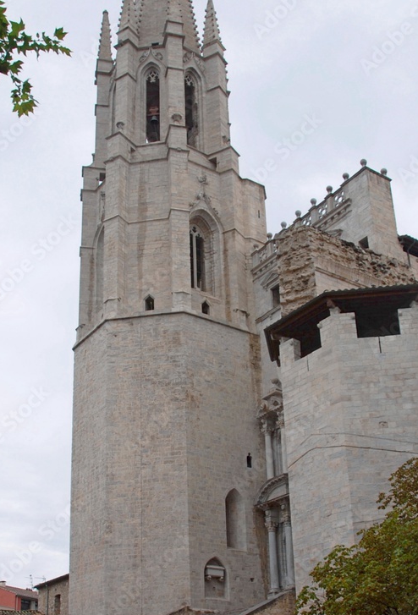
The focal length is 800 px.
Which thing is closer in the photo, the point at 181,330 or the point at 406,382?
the point at 406,382

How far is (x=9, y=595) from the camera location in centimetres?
4236

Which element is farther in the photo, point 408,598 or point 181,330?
point 181,330

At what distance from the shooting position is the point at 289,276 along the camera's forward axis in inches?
1016

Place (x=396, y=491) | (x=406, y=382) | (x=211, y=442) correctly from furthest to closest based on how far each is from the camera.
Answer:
1. (x=211, y=442)
2. (x=406, y=382)
3. (x=396, y=491)

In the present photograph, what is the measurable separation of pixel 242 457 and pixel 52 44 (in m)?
22.2

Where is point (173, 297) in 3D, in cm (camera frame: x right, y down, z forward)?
(-131, -37, 2913)

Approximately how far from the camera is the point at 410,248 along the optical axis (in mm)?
29099

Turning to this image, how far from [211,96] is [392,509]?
23035 millimetres

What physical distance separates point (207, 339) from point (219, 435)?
3548 mm

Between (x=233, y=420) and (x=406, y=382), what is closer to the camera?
(x=406, y=382)

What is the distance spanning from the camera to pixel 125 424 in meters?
27.2

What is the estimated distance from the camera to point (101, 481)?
87.4 ft

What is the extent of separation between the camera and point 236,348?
2999 cm

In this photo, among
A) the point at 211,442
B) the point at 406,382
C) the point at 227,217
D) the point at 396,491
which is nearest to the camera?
the point at 396,491

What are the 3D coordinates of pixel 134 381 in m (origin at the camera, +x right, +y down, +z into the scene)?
(-2.59, 2.55, 27.79)

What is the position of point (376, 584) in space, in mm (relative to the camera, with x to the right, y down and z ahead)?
(2915, 4840, 14001)

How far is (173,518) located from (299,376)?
6.91m

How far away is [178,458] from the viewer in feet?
86.7

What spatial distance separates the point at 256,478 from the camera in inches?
1119

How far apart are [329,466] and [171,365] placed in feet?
29.9

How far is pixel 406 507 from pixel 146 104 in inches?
969

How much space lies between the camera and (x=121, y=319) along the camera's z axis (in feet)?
94.8
